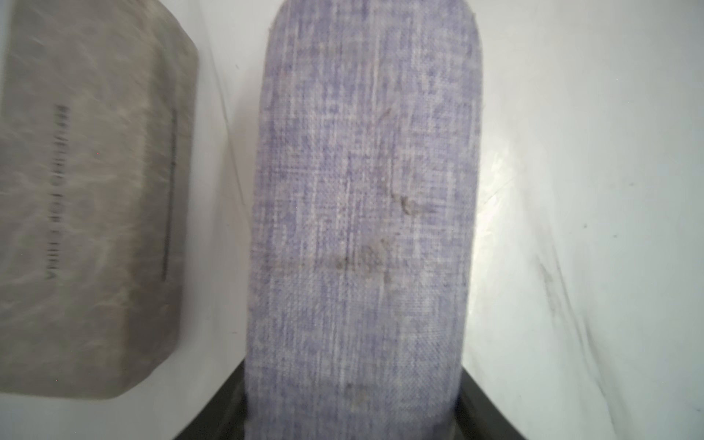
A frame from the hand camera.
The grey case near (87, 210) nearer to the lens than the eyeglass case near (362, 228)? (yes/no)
no
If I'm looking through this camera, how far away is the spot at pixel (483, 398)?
7.4 centimetres
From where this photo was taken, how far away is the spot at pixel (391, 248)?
6.0 centimetres
